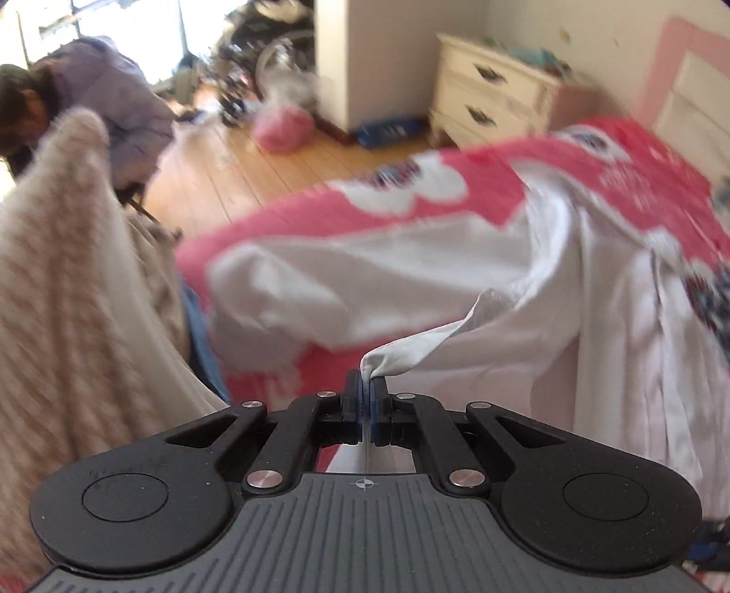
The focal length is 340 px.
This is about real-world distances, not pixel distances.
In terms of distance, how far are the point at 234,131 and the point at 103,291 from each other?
1.741 meters

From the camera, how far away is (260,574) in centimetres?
3.7

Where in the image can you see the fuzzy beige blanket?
(69, 274)

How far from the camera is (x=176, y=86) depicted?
1.326 metres

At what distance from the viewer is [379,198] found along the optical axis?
17.04 inches

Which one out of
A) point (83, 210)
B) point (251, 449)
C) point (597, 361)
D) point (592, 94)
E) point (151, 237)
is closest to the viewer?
point (251, 449)

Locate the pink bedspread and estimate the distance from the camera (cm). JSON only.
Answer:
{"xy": [487, 189], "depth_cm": 46.7}

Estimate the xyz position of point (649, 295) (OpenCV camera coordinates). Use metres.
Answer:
(0.363, -0.006, 0.327)

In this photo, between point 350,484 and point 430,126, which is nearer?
point 350,484

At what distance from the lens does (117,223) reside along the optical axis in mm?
192

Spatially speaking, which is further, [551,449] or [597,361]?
[597,361]

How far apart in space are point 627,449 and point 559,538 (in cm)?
33.3

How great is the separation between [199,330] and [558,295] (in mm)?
362

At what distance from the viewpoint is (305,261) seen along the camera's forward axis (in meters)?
0.327

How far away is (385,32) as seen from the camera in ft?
3.458

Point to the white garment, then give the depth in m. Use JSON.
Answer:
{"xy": [365, 274], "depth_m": 0.333}

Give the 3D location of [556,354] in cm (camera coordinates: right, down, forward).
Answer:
(19.0, 5.4, 30.0)

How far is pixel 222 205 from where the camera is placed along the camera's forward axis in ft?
3.894

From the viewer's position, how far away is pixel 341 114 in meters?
1.331

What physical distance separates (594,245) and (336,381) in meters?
0.349
